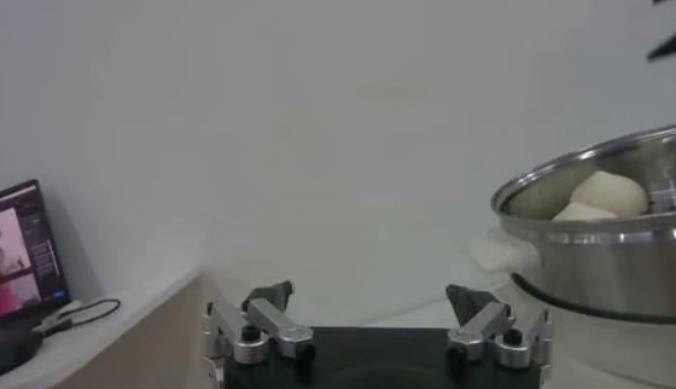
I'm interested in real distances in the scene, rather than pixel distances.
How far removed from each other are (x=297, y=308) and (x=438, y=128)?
0.42m

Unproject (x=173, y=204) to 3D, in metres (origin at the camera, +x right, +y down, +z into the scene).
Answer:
(-0.306, 0.019, 0.752)

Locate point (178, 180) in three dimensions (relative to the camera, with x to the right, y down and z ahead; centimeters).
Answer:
(-29.4, -2.6, 74.4)

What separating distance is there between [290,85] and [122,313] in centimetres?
44.4

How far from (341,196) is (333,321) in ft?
0.78

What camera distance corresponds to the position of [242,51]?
0.70 m

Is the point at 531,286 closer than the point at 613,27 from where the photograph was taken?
Yes

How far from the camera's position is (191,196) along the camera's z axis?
0.74 meters

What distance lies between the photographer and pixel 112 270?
78.8 cm

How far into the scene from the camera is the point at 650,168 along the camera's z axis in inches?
16.80

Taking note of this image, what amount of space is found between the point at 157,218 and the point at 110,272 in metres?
0.15

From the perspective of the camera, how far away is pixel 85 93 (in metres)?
0.74

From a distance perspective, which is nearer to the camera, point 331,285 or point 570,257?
point 570,257

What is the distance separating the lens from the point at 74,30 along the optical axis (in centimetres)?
73.1

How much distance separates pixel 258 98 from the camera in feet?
2.31

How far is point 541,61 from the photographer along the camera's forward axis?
0.64 meters

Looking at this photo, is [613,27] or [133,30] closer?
[613,27]
